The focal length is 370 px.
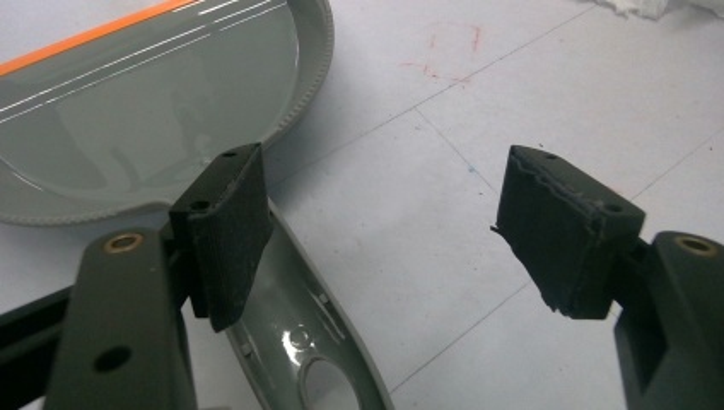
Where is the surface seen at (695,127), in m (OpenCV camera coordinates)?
(0.157, -0.037, 0.173)

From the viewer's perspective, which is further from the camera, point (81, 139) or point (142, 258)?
point (81, 139)

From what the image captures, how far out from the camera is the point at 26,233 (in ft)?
0.488

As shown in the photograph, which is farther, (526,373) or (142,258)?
(526,373)

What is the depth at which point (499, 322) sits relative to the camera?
135 mm

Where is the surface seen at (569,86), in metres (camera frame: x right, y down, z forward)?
(0.104, -0.060, 0.185)

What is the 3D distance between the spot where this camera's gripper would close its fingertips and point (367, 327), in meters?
0.056

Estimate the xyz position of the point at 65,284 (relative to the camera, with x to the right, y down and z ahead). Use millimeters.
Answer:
(-113, 30, 141)

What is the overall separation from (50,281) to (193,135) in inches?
3.16

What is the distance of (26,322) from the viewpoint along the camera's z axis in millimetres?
65

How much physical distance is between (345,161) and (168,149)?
0.082 metres

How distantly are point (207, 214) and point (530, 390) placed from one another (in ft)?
0.389

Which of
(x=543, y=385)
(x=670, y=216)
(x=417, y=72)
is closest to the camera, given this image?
(x=543, y=385)

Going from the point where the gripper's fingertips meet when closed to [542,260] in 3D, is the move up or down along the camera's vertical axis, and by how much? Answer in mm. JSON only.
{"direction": "down", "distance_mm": 18}

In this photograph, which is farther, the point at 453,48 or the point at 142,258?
the point at 453,48

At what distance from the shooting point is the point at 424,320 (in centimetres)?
13.6

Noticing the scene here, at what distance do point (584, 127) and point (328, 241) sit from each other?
13.2 cm

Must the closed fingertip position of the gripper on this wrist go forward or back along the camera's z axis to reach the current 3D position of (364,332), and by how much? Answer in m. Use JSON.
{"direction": "forward", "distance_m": 0.026}

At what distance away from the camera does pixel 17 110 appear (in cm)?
17.7

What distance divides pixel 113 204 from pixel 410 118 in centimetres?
13.7

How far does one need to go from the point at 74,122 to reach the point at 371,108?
5.59 inches

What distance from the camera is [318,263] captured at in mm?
145

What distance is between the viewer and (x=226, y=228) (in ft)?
0.257

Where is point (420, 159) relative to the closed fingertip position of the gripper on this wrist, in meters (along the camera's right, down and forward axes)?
(0.022, -0.016, 0.059)

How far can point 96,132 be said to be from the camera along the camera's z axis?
0.173 m

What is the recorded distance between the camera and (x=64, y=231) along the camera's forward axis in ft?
0.489

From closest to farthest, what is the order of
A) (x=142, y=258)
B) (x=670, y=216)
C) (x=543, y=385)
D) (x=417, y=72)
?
(x=142, y=258) < (x=543, y=385) < (x=670, y=216) < (x=417, y=72)
